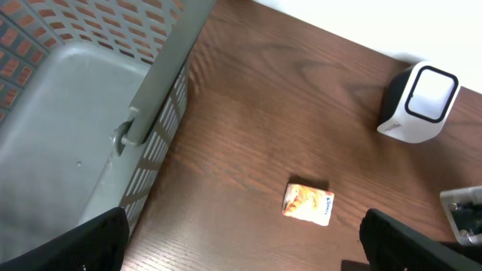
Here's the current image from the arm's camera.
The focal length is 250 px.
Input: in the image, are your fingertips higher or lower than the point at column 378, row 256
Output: In the image, the fingertips appear higher than the point at column 378, row 256.
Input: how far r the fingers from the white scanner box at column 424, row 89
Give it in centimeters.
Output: Something like 44.5 cm.
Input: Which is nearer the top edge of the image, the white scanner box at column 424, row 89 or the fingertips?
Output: The white scanner box at column 424, row 89 is closer to the top edge than the fingertips.
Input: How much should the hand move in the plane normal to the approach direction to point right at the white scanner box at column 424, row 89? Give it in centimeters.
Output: You'd move 30.1 cm right and 3.5 cm down.
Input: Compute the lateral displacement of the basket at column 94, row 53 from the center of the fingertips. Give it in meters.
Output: Approximately 0.250 m left.
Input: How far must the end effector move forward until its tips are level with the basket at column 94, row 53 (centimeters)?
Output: It's 35.6 cm.
